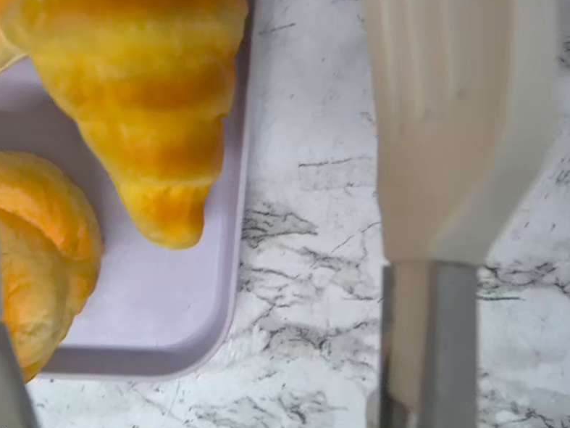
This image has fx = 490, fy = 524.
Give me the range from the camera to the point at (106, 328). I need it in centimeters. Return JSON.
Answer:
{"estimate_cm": 21.6}
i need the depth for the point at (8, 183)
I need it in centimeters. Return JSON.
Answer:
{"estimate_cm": 15.6}
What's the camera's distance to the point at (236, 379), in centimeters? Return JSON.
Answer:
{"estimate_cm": 23.7}
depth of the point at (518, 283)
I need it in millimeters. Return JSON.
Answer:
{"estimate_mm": 253}
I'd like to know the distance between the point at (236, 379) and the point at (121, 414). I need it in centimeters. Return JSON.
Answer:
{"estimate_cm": 5.7}
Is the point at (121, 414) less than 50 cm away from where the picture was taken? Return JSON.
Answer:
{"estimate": true}
